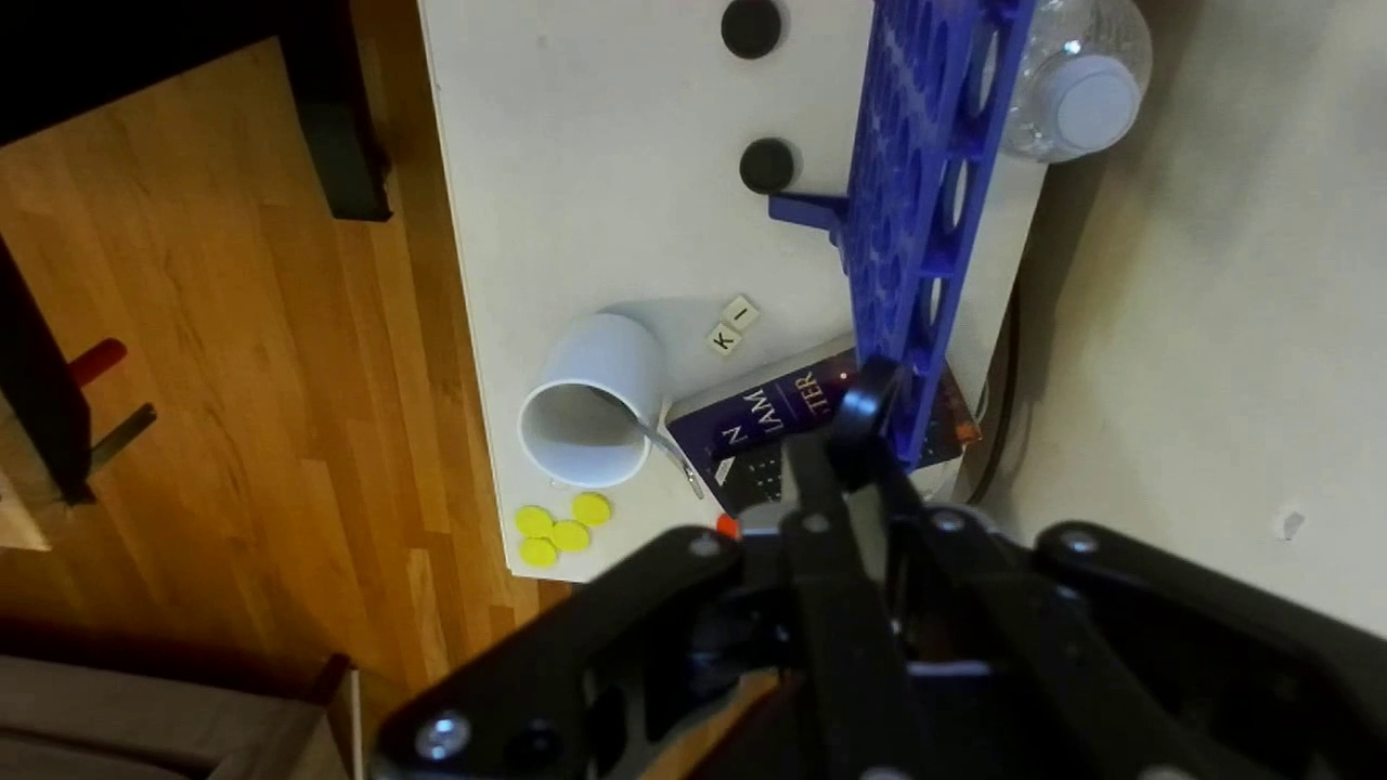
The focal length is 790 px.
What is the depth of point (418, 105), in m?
1.079
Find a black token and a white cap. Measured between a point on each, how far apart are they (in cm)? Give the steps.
Black token: at (749, 39), depth ≈ 42.5 cm
White cap: at (1090, 88), depth ≈ 24.5 cm
Gap in the image plane ≈ 13.4 cm
Depth gap = 42.5 − 24.5 = 18.0 cm
Distance = √(gap in the image plane² + depth gap²) = √(13.4² + 18.0²) = 22.4 cm
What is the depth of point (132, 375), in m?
1.408
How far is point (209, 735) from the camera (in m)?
1.632
